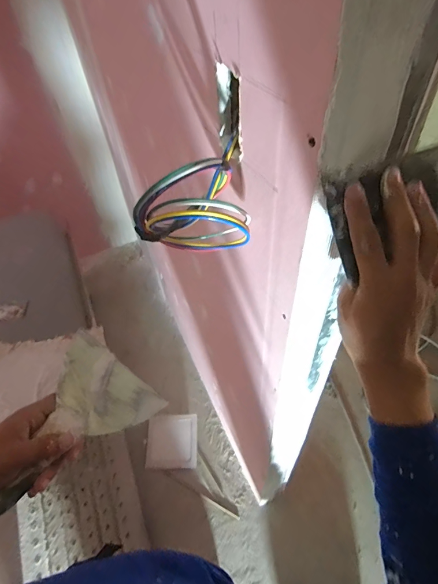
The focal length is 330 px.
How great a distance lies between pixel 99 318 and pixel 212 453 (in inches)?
45.31

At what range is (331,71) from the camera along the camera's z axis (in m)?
0.197

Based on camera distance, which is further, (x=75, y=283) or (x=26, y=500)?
(x=75, y=283)

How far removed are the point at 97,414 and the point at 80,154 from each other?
2058 mm

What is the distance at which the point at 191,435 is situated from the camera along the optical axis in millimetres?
1448

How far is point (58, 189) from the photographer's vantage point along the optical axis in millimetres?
2077

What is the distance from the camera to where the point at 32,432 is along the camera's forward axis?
1.169ft

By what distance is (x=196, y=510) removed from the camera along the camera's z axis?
4.366 feet

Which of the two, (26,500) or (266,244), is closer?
(266,244)

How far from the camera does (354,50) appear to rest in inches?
7.45

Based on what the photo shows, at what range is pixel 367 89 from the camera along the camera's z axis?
0.697ft

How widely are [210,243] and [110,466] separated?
122.1 cm

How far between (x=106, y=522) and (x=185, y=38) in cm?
144.4

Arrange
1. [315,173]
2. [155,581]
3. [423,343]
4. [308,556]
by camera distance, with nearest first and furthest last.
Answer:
1. [315,173]
2. [155,581]
3. [308,556]
4. [423,343]

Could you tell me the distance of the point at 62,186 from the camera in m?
2.077

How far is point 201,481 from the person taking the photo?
138.7cm

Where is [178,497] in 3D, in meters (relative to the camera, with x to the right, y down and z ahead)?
(-0.167, 0.855, 1.373)

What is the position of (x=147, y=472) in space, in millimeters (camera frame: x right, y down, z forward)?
(-310, 779, 1423)

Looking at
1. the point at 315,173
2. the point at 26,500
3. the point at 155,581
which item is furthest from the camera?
the point at 26,500

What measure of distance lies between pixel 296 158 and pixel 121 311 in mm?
2035

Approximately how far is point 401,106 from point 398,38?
0.156 ft

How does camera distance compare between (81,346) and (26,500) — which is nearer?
(81,346)

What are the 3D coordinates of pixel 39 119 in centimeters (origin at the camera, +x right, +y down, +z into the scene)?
(-100.3, -96.4, 184.4)
